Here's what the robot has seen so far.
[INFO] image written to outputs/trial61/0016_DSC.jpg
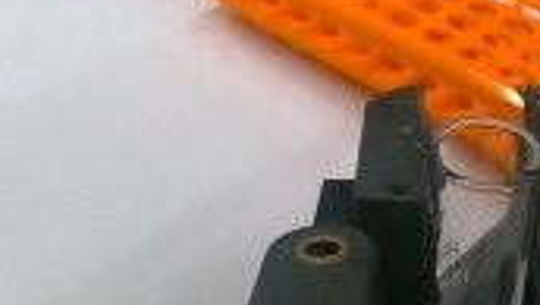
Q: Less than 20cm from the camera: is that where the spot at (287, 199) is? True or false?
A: false
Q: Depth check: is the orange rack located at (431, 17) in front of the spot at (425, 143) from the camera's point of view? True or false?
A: false
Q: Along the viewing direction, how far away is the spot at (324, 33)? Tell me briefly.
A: Roughly 37.8cm.
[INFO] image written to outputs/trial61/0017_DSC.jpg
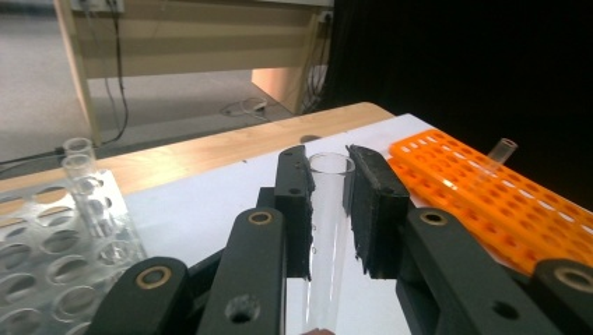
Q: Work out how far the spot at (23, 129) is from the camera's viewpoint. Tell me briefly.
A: Estimated at 146.4cm.
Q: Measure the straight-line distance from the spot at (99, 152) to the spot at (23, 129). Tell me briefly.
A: Somewhere around 44.2cm.
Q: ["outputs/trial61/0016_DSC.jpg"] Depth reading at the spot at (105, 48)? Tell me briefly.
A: I'd say 38.9cm.
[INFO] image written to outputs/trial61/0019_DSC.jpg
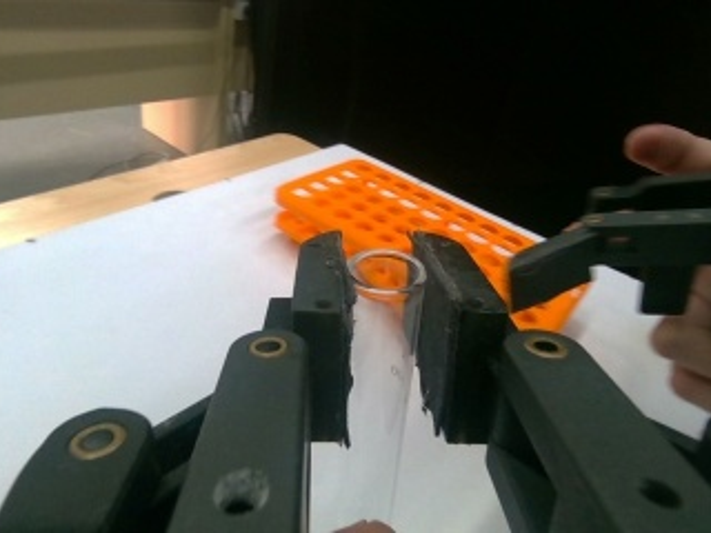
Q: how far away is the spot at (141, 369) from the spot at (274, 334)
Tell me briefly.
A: My estimate is 24.2cm.
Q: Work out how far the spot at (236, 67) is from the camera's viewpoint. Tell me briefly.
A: About 179.2cm.
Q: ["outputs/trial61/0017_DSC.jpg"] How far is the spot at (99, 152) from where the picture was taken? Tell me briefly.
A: Depth: 139.7cm.
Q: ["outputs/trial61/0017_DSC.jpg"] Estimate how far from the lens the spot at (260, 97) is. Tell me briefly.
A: Its depth is about 218.9cm.
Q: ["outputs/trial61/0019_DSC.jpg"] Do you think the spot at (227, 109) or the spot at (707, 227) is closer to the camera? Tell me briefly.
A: The spot at (707, 227) is nearer.
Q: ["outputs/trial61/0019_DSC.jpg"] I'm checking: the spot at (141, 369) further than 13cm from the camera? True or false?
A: true
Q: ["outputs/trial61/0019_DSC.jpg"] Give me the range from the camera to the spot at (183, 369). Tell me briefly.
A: Its depth is about 28.9cm.
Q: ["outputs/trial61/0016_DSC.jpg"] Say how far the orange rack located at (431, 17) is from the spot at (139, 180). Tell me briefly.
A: The distance is about 16.2cm.
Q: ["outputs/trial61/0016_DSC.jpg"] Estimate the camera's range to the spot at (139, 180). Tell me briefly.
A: Around 31.2cm.
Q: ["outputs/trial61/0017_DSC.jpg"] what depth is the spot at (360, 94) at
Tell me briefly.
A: It's 154.0cm away.
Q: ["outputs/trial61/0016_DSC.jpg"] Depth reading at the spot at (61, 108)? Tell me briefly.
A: Looks like 34.7cm.
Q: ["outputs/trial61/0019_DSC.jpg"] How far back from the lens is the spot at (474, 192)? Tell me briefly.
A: Its depth is about 123.4cm.
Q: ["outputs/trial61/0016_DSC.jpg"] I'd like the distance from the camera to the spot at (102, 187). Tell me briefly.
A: 30.7cm.
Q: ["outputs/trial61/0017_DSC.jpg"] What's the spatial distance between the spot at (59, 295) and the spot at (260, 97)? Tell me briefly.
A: Around 211.4cm.
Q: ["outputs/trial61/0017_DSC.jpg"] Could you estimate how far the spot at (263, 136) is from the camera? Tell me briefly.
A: About 50.0cm from the camera.
